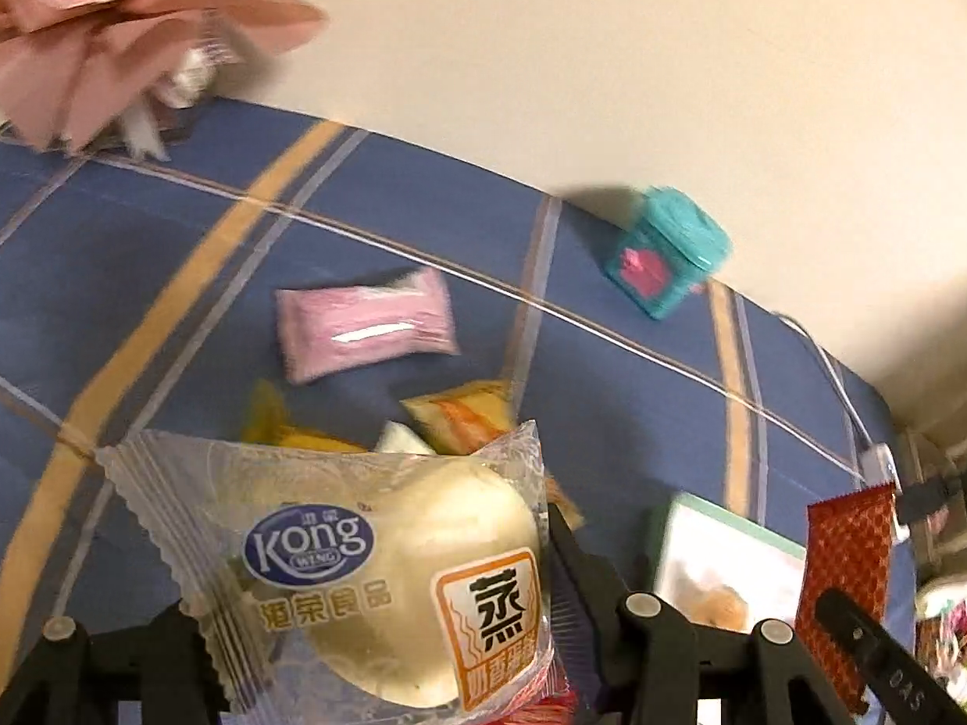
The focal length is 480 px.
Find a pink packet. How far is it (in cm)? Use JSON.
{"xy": [327, 328], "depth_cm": 27.1}
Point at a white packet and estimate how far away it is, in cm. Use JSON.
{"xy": [370, 606], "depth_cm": 7.5}
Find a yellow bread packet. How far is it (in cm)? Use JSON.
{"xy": [470, 416], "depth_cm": 25.5}
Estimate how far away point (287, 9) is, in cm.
26.0
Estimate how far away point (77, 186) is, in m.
0.33
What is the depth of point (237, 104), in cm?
42.4
